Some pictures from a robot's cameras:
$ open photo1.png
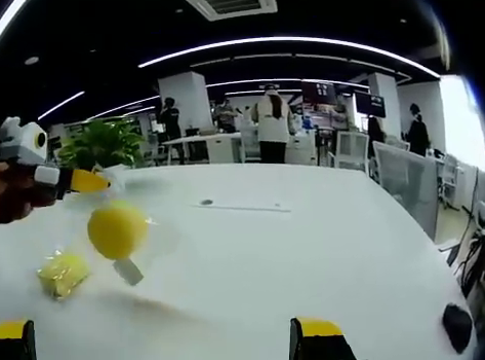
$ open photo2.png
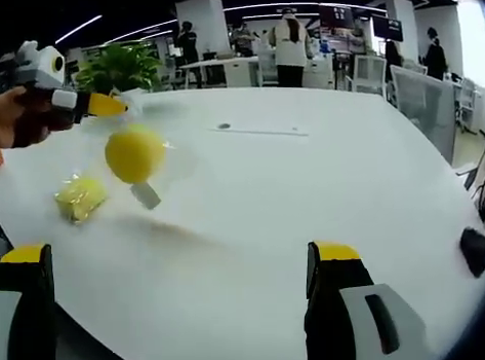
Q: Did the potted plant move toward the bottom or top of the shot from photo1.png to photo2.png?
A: top
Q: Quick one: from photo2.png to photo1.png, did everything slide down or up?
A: down
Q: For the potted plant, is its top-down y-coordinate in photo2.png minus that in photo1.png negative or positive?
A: negative
